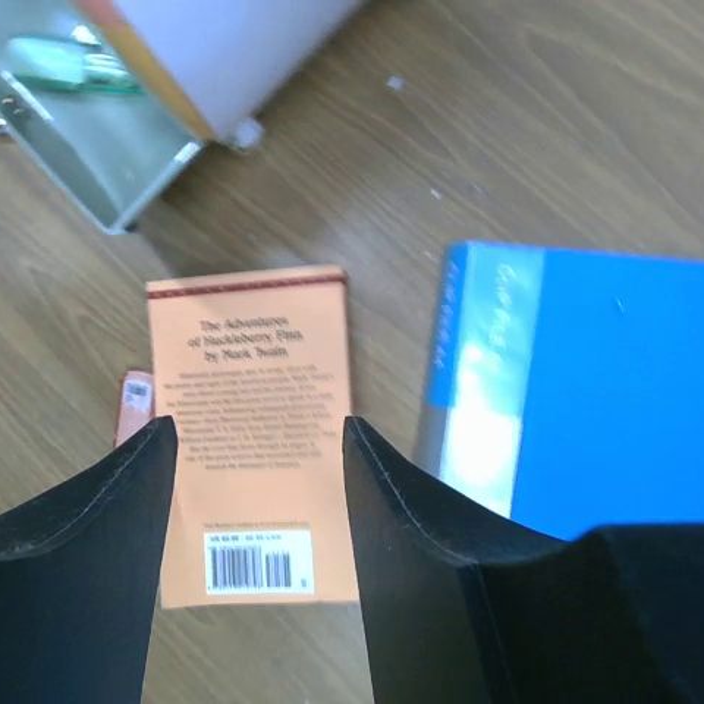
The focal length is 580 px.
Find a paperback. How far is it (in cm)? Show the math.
Location: (248, 352)
Edge pixels: (245, 273), (260, 603)
Span in pixels = sqrt((260 - 245)^2 + (603 - 273)^2) = 330 px
True span: about 17.4 cm
Distance = focal length * true span / span in pixels = 580 * 17.4 / 330 = 30.6 cm
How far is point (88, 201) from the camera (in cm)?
25.7
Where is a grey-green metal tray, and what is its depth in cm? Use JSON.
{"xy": [87, 141], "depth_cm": 32.4}
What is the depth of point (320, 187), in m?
0.321
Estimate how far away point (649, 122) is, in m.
0.285
